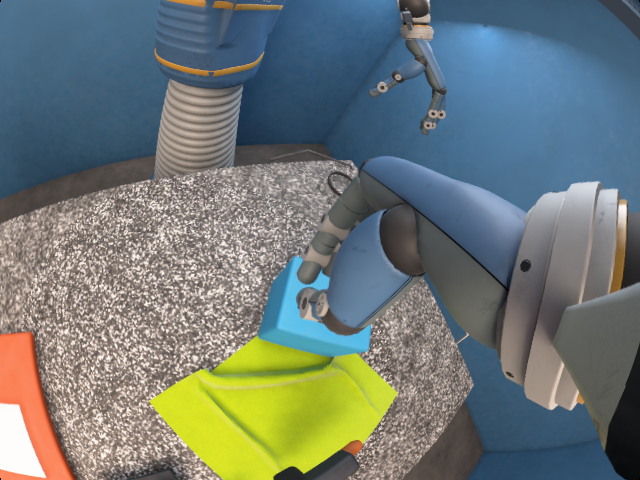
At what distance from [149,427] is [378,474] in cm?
57.2

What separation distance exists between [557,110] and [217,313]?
1806 millimetres

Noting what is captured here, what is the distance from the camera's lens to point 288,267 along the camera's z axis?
0.456 m

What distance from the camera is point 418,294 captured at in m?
0.787

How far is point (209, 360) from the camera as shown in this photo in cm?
42.1

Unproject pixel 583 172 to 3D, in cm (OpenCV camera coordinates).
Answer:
(144.7, -37.1, 70.2)

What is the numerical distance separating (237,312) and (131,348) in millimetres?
259

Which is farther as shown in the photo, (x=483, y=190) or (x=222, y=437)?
(x=222, y=437)

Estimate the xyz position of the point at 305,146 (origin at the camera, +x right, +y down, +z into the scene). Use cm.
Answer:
(-14.0, -90.1, 219.6)

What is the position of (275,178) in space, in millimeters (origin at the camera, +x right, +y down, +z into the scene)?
(-143, -197, 746)

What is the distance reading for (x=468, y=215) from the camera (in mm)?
80

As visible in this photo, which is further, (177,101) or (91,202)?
(177,101)

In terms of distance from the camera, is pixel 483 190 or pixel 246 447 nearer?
pixel 483 190

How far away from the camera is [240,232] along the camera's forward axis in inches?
23.66

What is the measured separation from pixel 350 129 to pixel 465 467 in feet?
11.138

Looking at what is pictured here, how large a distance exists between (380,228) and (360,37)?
1877 mm

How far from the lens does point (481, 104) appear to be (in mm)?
1099

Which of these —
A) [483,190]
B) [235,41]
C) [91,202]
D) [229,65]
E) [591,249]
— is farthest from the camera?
[229,65]

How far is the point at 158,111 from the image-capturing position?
1131 mm

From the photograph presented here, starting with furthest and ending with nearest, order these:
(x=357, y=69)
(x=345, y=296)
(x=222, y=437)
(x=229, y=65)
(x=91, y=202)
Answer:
(x=357, y=69) > (x=229, y=65) > (x=91, y=202) > (x=222, y=437) > (x=345, y=296)

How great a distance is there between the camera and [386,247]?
0.377 feet

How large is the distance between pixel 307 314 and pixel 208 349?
1.182 ft

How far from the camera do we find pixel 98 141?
994mm
